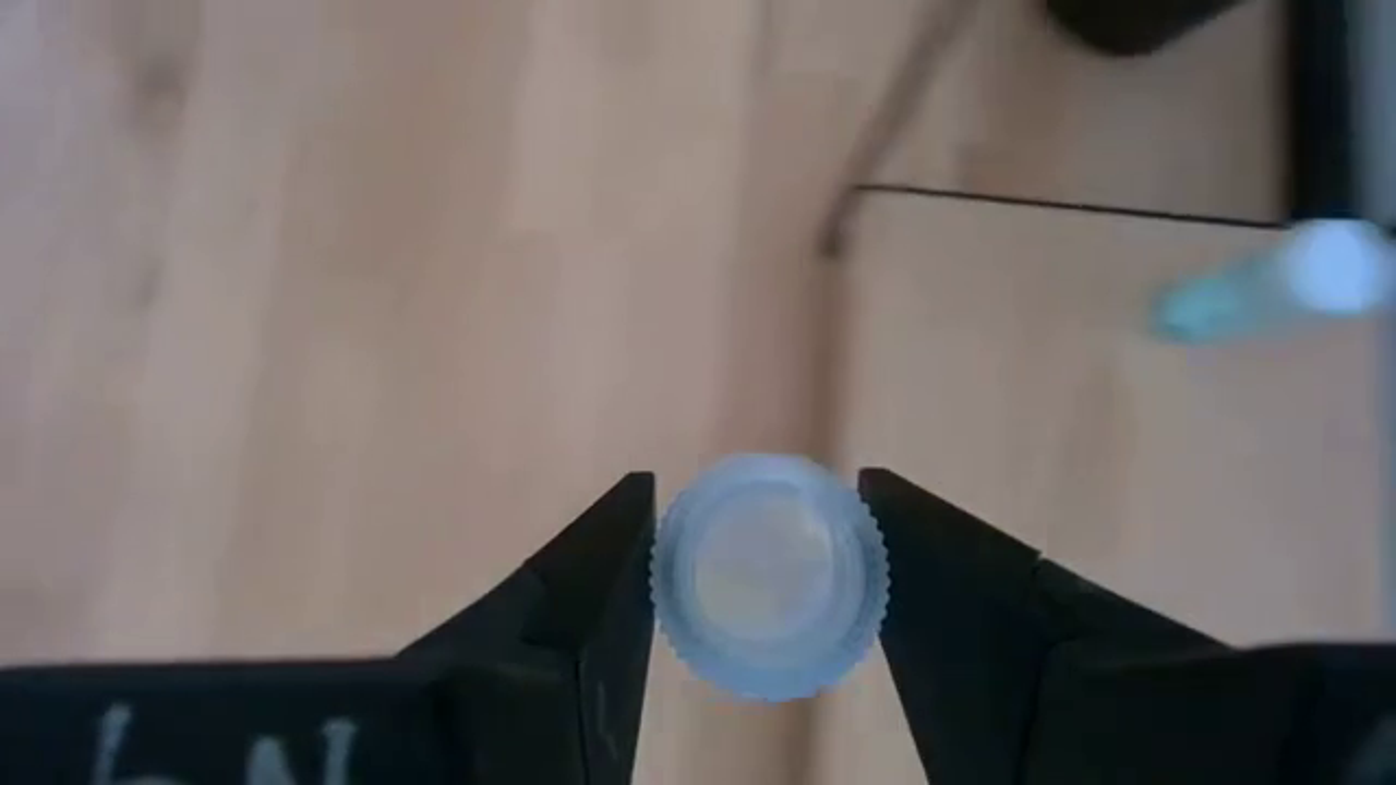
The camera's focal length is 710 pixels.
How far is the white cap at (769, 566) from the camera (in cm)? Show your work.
Actual span ~ 3.0 cm
Edge pixels: (769, 456), (769, 698)
Span in pixels = 698 - 456 = 242 px
Depth = focal length * actual span / span in pixels = 710 * 3.0 / 242 = 8.8 cm
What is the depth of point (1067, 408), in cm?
24.8
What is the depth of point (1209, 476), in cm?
24.5
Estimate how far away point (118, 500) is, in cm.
28.4
